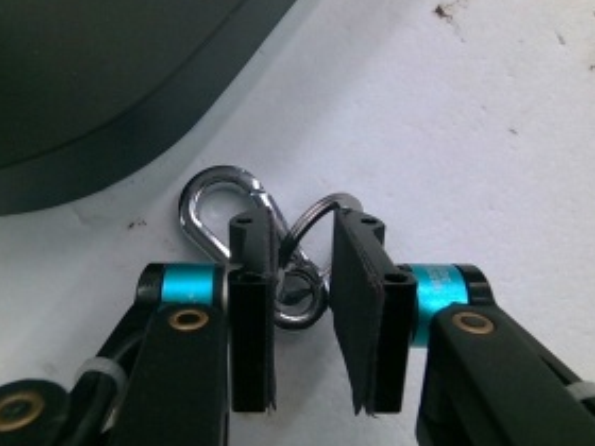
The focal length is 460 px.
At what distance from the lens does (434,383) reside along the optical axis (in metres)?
0.07

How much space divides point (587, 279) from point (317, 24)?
10.6 cm

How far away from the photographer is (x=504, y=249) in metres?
0.13

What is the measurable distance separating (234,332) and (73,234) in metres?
0.06

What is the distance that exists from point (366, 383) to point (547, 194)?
0.299ft

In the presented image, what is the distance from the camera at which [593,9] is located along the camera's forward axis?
0.519ft

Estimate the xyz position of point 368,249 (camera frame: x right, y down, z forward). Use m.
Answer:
(0.012, 0.005, 0.084)

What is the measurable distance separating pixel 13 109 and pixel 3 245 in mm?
38

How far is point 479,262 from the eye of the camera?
5.11 inches

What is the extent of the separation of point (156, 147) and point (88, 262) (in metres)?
0.04

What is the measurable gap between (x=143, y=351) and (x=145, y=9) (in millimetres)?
112

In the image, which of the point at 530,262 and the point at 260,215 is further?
the point at 530,262

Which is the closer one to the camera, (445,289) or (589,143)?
(445,289)

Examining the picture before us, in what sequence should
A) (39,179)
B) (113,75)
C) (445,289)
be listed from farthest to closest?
(113,75) > (39,179) > (445,289)

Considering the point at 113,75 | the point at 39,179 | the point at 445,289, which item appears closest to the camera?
the point at 445,289

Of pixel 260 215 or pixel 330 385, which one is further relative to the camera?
pixel 330 385

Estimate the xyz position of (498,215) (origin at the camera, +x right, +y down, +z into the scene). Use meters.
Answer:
(0.056, -0.002, 0.134)

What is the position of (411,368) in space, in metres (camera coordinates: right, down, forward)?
(0.024, 0.031, 0.101)

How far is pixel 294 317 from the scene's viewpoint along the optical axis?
116 millimetres

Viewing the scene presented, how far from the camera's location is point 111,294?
113mm

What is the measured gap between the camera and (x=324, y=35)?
142mm

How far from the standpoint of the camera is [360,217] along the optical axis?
96mm

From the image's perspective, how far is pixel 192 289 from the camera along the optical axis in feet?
0.25
